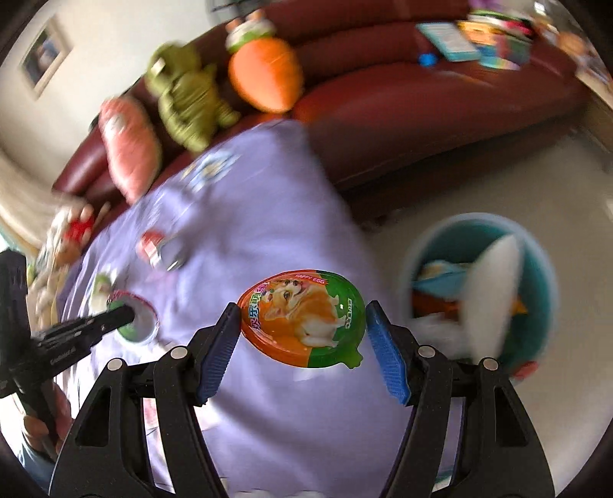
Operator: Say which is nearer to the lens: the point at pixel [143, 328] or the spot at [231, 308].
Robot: The spot at [231, 308].
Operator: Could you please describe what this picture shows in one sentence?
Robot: A black gripper is in front of a purple-covered surface in a room with a dark red sofa, some plush toys on the left, and a teal bin holding various items on the floor.
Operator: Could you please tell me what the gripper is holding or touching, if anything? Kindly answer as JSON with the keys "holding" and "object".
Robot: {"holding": true, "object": "a shiny orange and green packet with a picture of a furry animal on it"}
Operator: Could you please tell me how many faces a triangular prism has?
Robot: A triangular prism has five faces.
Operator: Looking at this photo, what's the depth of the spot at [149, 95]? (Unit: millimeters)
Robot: 736 mm.
